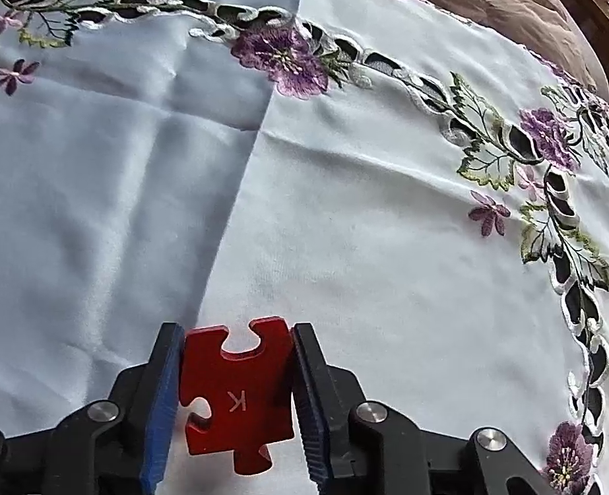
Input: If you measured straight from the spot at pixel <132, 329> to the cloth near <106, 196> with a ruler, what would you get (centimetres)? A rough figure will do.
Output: 6
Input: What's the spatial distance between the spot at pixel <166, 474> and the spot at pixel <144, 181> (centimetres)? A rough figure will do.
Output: 11
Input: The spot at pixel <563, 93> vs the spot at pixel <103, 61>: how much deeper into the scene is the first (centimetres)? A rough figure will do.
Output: 13
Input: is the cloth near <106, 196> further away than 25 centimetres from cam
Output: Nope
